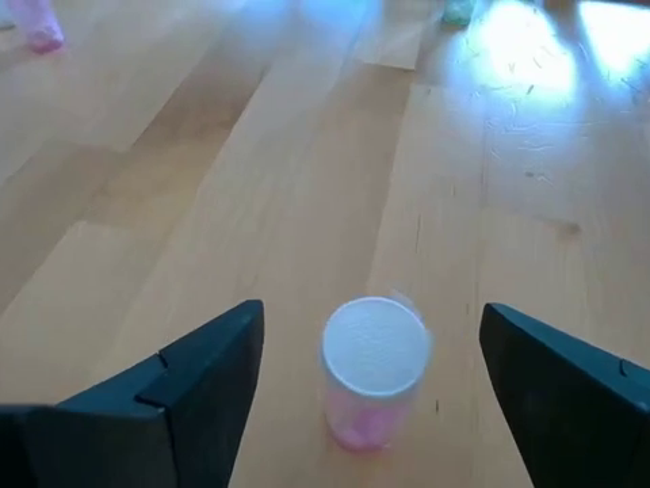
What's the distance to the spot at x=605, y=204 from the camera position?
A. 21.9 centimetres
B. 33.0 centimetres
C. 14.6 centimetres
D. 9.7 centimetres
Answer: A. 21.9 centimetres
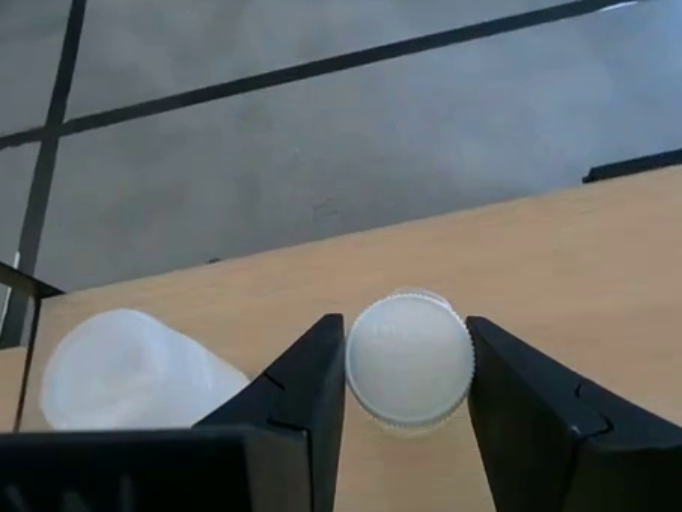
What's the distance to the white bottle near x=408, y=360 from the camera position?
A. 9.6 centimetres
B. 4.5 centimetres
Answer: A. 9.6 centimetres
